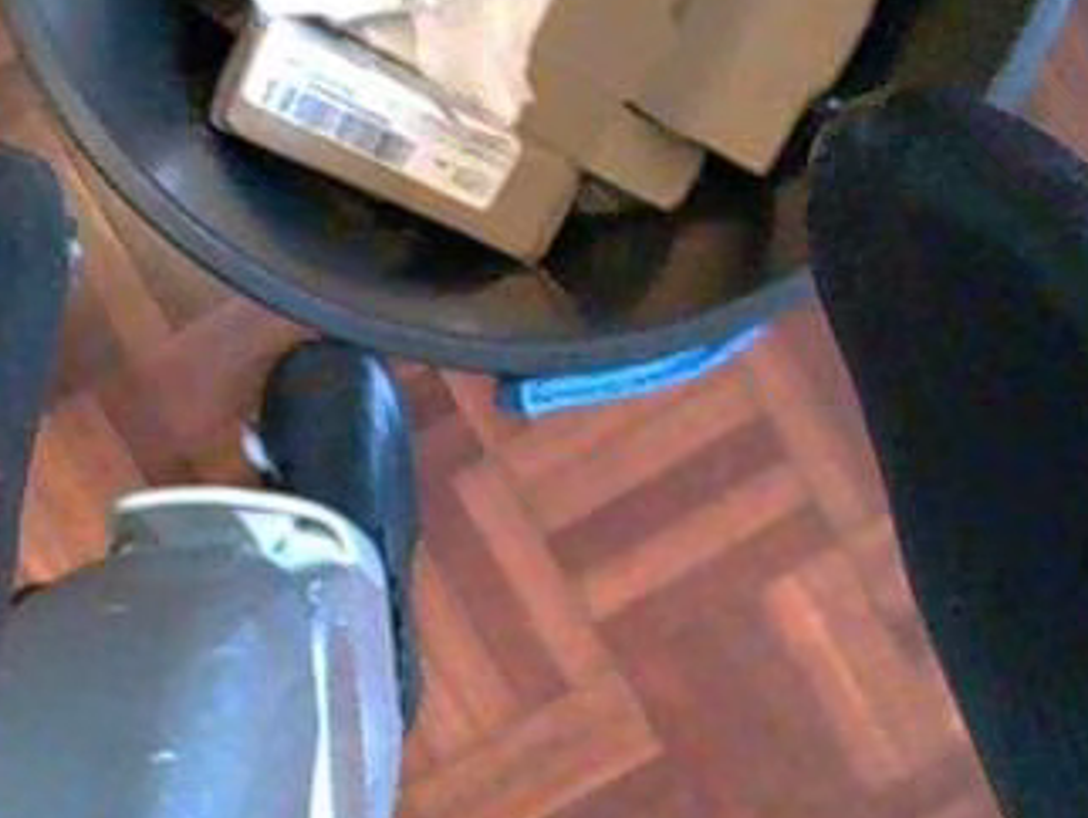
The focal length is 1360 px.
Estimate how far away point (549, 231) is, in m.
0.490
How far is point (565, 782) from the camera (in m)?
0.688
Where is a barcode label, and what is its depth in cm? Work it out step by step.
Position in the image: (312, 79)
Edge pixels: (259, 51), (509, 177)
Apparent size = sqrt((509 - 259)^2 + (177 - 51)^2) = 280 px
Actual size: about 9.8 cm
Depth = focal length * actual size / apparent size = 1360 * 9.8 / 280 = 47.6 cm
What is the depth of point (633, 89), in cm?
47.5
